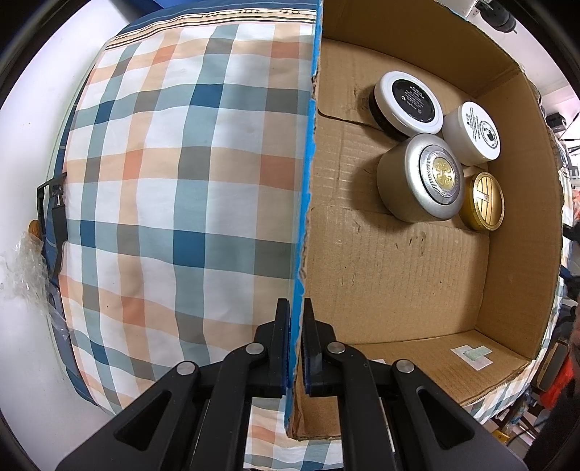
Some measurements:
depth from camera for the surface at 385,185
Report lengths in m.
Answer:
approx. 0.167 m
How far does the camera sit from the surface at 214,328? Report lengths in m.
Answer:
approx. 0.184 m
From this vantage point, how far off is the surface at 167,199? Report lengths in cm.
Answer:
approx. 17.5 cm
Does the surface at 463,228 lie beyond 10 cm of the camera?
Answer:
yes
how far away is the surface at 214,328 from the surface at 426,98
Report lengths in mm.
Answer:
approx. 300 mm
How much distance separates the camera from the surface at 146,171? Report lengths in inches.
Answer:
approx. 6.8 in
